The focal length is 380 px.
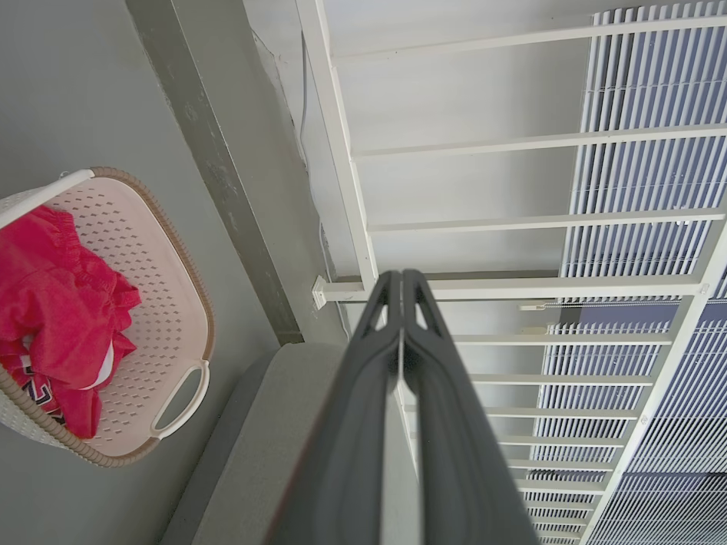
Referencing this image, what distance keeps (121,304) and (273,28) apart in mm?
662

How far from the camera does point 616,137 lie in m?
0.659

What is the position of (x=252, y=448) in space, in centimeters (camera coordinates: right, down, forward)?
(-17.5, 28.0, 61.3)

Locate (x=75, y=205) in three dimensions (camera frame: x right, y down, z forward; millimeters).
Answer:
(-312, -73, 415)

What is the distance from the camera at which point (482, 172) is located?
998 millimetres

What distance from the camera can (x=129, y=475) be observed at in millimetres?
547

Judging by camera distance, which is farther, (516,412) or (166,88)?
(516,412)

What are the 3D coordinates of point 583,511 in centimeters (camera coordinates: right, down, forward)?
(87.5, 95.6, 144.1)

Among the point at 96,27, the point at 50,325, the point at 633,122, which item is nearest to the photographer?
the point at 50,325

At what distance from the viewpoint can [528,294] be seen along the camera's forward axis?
938 millimetres

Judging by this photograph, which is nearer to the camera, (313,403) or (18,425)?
(18,425)

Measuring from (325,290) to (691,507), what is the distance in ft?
6.179

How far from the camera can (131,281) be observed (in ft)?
1.603

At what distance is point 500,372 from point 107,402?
3.700 feet

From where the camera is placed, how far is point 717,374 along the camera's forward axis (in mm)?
1090

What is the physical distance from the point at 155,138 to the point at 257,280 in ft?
1.171

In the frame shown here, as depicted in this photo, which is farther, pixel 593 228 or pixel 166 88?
pixel 593 228

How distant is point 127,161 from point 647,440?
5.794ft

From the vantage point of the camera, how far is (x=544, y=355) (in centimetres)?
111.9

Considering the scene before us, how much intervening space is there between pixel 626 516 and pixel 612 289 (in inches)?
56.74

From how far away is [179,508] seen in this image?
0.583 metres

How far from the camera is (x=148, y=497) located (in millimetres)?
577

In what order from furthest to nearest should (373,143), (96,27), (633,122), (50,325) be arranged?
(373,143)
(633,122)
(96,27)
(50,325)
